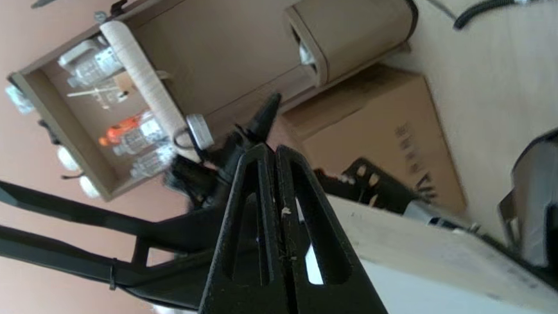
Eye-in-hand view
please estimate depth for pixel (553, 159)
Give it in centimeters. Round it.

approximately 48 centimeters

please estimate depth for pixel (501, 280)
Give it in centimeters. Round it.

approximately 33 centimeters

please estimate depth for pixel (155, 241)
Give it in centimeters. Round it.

approximately 34 centimeters

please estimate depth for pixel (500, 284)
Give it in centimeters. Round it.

approximately 32 centimeters

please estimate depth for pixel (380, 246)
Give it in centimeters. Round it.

approximately 30 centimeters

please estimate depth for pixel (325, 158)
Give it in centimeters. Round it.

approximately 109 centimeters

